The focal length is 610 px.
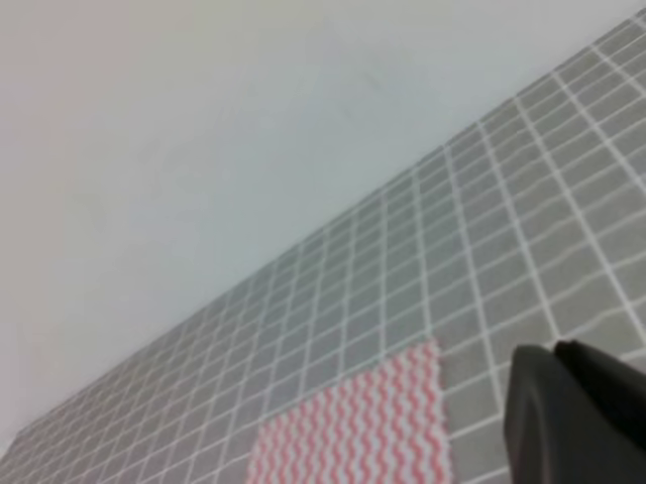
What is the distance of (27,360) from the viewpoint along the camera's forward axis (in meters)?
0.97

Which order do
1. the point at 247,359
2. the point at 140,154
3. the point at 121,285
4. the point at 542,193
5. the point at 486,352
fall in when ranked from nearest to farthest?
1. the point at 486,352
2. the point at 542,193
3. the point at 247,359
4. the point at 140,154
5. the point at 121,285

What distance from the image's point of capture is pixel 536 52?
642mm

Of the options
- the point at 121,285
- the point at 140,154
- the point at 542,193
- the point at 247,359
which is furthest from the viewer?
the point at 121,285

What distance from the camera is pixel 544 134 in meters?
0.57

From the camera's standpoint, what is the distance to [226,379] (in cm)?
67.1

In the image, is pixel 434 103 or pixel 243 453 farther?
pixel 434 103

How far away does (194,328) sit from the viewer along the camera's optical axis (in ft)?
2.81

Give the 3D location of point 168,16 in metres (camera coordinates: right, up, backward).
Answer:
(-0.153, 0.259, -0.658)

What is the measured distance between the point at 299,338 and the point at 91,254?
0.38m

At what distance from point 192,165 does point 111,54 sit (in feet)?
0.50

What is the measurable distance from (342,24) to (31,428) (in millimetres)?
830

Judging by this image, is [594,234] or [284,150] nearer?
[594,234]

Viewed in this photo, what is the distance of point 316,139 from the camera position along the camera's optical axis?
2.362ft

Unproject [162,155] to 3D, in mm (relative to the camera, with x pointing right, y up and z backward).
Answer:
(-184, 127, -752)

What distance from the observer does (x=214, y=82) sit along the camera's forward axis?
692 mm

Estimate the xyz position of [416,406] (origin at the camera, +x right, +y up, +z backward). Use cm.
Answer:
(7.2, -10.2, -42.8)

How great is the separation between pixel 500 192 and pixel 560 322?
191mm

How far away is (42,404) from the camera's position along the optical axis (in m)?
1.03

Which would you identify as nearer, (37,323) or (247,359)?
(247,359)

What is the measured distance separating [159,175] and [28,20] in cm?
21.9

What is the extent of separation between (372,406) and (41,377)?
720 millimetres

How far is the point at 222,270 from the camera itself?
84.2 cm
